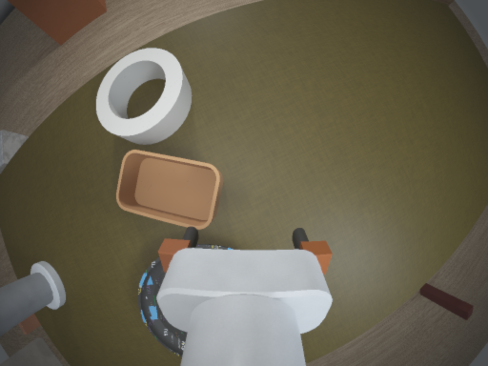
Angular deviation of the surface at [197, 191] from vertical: 90 degrees
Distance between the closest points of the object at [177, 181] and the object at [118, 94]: 1.5 centimetres
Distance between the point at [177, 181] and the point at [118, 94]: 14.0 centimetres
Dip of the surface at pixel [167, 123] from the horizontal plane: 90 degrees
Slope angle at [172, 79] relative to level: 0 degrees
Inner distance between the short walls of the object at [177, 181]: 10.4 centimetres
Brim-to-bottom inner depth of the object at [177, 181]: 3.9 centimetres
